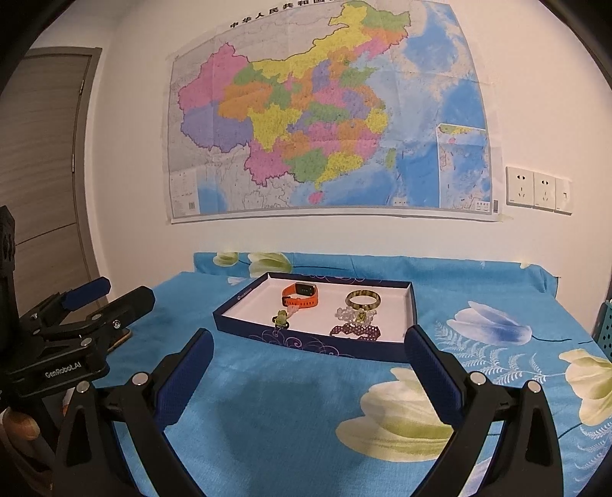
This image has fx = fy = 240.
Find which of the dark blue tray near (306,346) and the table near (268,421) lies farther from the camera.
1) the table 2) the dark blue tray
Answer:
2)
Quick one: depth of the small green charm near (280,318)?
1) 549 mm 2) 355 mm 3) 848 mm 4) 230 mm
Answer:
2)
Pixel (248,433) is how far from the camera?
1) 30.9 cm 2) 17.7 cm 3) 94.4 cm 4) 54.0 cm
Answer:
2)
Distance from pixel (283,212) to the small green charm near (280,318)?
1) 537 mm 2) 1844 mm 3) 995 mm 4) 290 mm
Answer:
4)
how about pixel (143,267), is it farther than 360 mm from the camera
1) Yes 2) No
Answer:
1)
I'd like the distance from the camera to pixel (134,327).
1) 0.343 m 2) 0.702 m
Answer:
1)
